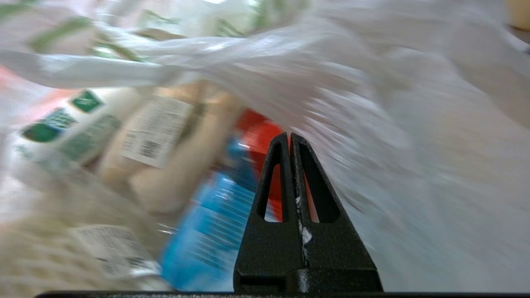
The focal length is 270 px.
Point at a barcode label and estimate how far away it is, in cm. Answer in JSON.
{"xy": [174, 136], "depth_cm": 22.3}
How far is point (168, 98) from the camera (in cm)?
23.8
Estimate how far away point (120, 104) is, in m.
0.244
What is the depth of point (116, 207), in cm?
21.5
